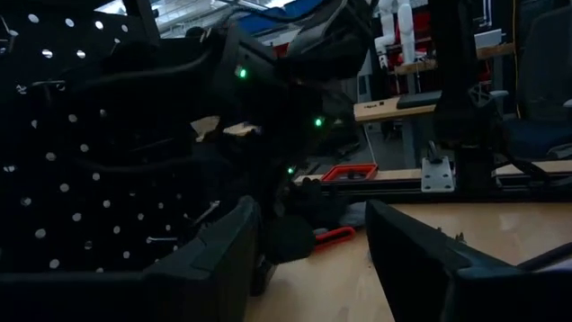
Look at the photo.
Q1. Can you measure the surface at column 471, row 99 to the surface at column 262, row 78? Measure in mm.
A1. Approximately 341 millimeters.

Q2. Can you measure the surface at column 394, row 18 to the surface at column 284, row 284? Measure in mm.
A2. Approximately 2503 millimeters.

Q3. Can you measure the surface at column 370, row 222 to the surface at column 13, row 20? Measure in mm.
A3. Approximately 351 millimeters.

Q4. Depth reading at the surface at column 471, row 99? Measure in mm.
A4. It's roughly 417 millimeters from the lens.

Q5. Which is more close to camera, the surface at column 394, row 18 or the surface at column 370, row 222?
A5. That would be the surface at column 370, row 222.

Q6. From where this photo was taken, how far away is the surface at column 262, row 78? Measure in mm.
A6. 238 millimeters or so.

